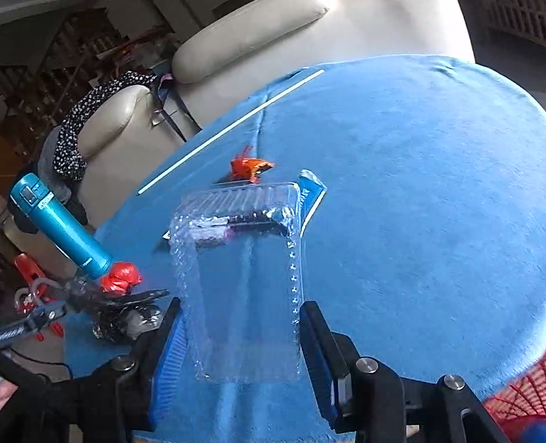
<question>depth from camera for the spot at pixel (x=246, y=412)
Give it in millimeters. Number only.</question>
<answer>195</answer>
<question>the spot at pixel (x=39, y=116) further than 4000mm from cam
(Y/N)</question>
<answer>N</answer>
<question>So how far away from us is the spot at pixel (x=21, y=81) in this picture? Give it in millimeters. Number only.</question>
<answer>3001</answer>
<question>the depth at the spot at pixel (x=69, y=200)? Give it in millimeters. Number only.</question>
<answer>1076</answer>
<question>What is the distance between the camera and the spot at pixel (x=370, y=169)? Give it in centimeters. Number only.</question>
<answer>33.9</answer>
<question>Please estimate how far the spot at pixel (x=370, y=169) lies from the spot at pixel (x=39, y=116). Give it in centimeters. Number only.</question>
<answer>326.7</answer>
